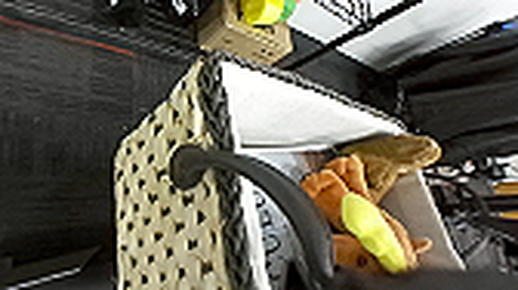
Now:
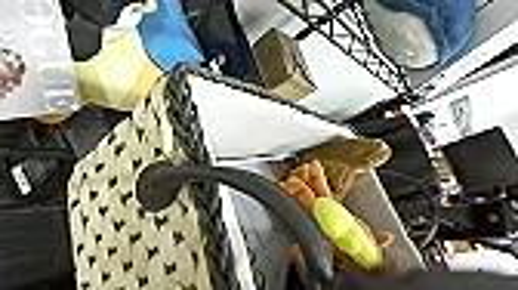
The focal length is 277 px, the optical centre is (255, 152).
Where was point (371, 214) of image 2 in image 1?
[412, 216]
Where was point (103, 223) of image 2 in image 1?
[140, 195]
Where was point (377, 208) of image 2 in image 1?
[420, 210]
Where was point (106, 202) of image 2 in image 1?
[144, 175]
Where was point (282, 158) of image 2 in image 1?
[319, 149]
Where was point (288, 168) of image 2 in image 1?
[325, 159]
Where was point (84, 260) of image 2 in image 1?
[124, 225]
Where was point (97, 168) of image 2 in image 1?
[139, 144]
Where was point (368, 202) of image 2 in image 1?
[410, 203]
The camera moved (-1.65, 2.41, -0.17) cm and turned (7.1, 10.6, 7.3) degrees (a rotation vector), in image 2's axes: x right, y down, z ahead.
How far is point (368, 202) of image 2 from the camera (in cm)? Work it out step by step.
Match in image 1: (410, 203)
Lens distortion: small
Without the rotation = (410, 203) rotated by (-7.1, -10.6, -7.3) degrees = (358, 218)
Disparity in y = 218 − 202 = 16 px
Pixels from centre = 218 − 152 = 66 px
Depth = (focal length × move down − pixels from centre × move ahead) / disparity = (277 × 2.41 − 66 × (-0.17)) / 16 = (667.57 − (-11.22)) / 16 = 678.79 / 16 = 42.4 cm
